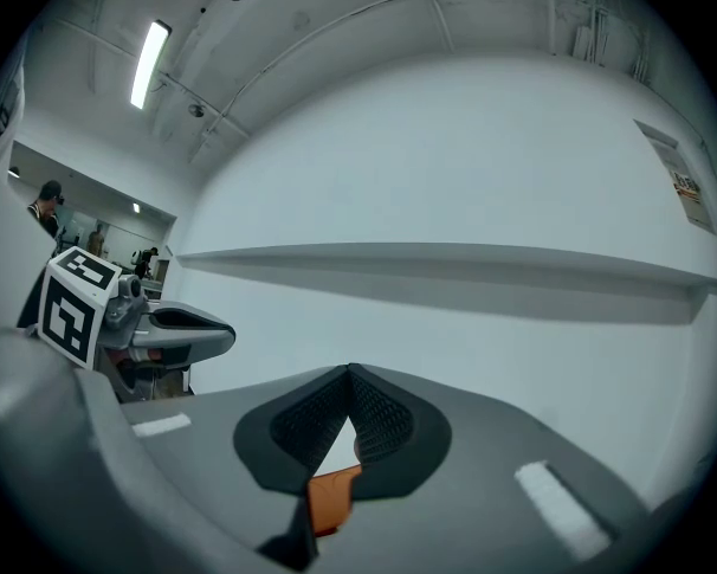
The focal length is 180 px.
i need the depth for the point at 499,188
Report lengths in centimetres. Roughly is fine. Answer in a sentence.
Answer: The camera is 36 centimetres from the point at 499,188.
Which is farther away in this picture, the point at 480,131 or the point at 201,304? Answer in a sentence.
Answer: The point at 201,304, it's more distant.
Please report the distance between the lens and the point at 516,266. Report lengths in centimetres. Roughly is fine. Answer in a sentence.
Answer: The camera is 45 centimetres from the point at 516,266.
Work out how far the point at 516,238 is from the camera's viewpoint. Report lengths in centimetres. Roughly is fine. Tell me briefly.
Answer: Around 33 centimetres.
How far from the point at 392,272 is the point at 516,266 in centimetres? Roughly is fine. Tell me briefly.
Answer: Close to 41 centimetres.
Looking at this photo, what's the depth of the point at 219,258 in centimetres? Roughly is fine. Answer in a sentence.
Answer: The depth is 136 centimetres.
